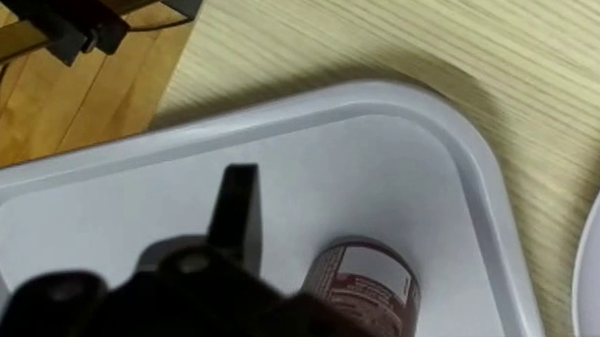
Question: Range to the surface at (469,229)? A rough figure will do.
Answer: About 13 inches

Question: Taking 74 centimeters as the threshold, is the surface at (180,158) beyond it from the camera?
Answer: No

